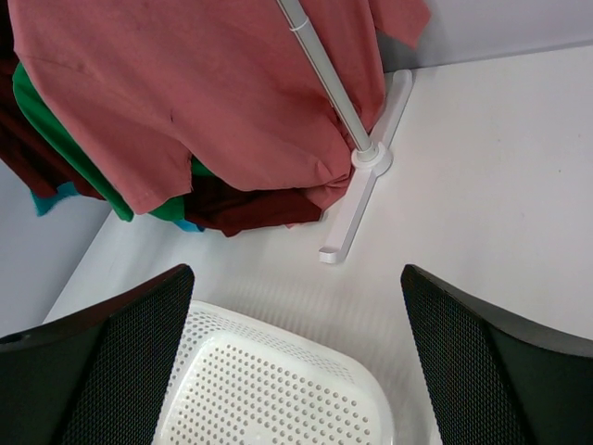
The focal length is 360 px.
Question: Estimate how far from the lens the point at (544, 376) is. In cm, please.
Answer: 6.2 cm

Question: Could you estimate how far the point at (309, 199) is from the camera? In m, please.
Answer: 0.576 m

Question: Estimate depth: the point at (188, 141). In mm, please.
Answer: 428 mm

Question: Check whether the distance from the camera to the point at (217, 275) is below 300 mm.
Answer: no

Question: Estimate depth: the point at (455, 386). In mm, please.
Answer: 97 mm

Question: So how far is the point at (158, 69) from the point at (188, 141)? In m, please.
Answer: 0.083 m

